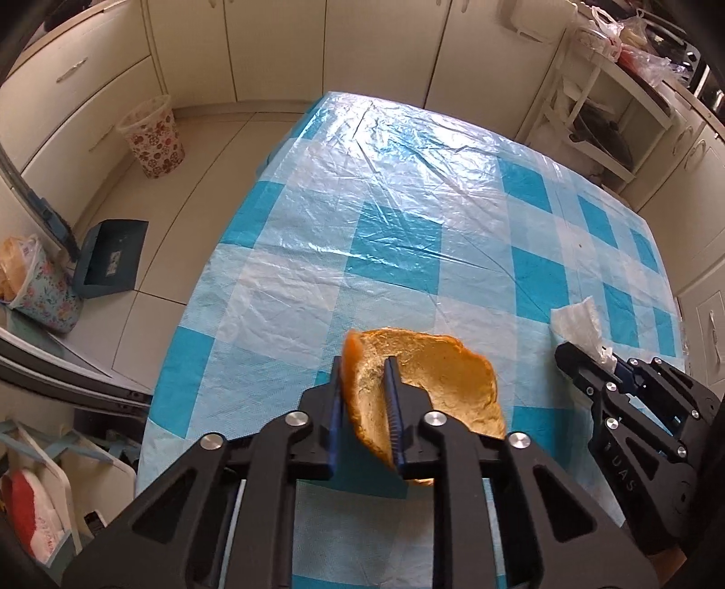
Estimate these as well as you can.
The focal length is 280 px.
> Which object lies further away from the lens, the spot at pixel (478, 199) or the spot at pixel (446, 354)? Answer in a sentence.
The spot at pixel (478, 199), it's more distant.
> Find the distance between the spot at pixel (440, 316) and the camera. (in cm) No need to be exact. Tell me briefly.
Approximately 15 cm.
> Depth reading at the spot at pixel (476, 92)? (in cm) No need to be exact. Tell me briefly.
Somewhere near 70 cm.
> Does the spot at pixel (267, 504) appear deeper in the image than the spot at pixel (507, 340)? (yes/no)
No.
